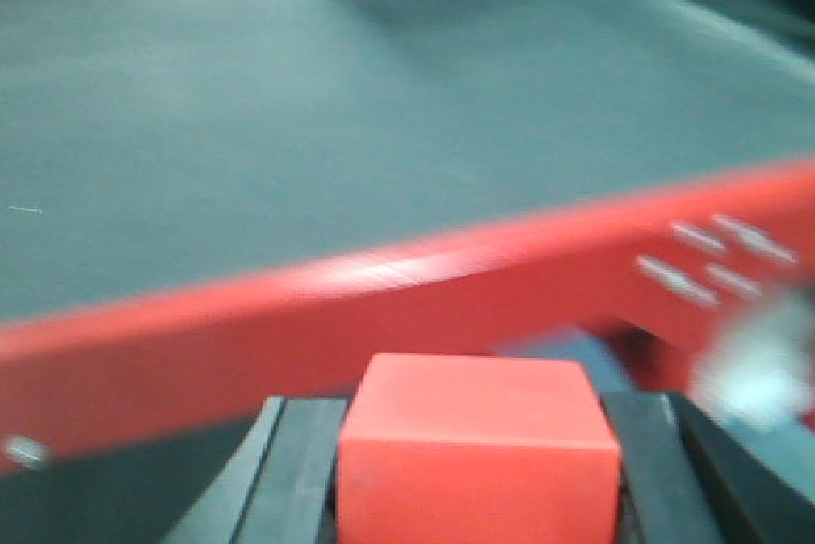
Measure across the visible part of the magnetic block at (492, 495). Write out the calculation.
Physical size: about 3.3 cm
Opposite edges: (338, 495), (617, 495)
Apparent size = 617 - 338 = 279 px
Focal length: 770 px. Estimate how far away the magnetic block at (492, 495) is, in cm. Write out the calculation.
Distance = focal length * physical size / apparent size = 770 * 3.3 / 279 = 9.1 cm
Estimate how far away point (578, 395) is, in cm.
10.4
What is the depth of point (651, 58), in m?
0.816
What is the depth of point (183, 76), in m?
0.783
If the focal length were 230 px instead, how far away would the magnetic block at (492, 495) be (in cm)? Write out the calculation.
Distance = focal length * physical size / apparent size = 230 * 3.3 / 279 = 2.7 cm
